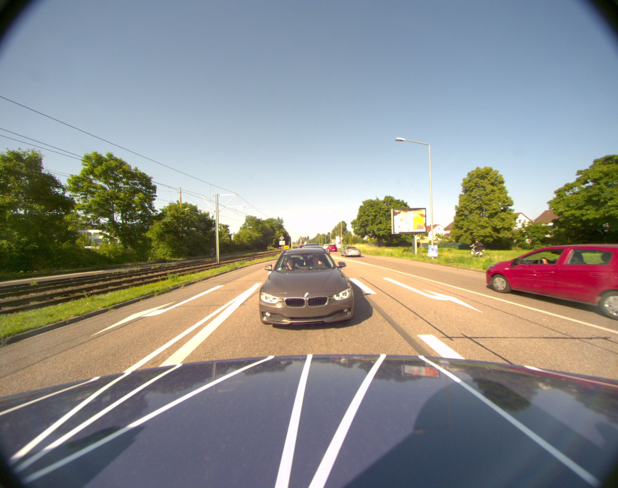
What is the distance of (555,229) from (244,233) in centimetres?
6212

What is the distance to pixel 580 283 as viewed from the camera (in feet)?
15.1

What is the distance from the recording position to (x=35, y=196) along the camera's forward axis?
605 inches

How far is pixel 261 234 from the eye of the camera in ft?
235

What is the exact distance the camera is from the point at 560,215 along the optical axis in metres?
26.2

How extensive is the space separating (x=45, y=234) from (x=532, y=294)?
94.6ft

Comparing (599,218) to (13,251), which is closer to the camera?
(13,251)

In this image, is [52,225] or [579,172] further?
[579,172]

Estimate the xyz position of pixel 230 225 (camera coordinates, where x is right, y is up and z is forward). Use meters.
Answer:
(-18.77, 5.01, 51.00)

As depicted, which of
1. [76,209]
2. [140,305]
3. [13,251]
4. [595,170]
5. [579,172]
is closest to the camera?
[140,305]

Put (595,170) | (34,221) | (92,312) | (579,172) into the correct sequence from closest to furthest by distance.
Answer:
(92,312)
(34,221)
(595,170)
(579,172)

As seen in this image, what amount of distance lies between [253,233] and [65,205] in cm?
4549

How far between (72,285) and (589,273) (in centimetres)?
2025

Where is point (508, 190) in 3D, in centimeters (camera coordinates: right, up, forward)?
(3296, 920, 3605)

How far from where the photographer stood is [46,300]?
26.5ft

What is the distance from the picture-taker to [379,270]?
13.1 metres

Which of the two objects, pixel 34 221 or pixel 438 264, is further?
pixel 34 221

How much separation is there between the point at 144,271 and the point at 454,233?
158ft

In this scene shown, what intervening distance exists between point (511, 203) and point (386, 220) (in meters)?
24.6

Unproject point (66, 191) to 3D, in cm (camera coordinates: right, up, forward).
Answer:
(-2040, 456, 1814)

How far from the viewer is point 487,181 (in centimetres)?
3728

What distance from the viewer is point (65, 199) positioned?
17.2 meters

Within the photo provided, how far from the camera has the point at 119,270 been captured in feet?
63.1
